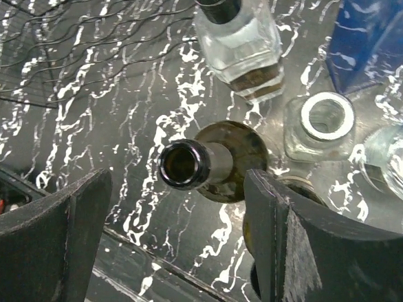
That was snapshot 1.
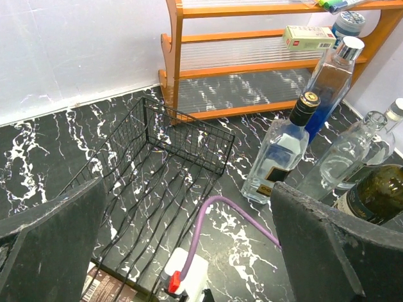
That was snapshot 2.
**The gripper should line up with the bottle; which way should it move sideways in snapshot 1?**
Right

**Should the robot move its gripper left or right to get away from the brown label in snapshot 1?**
Left

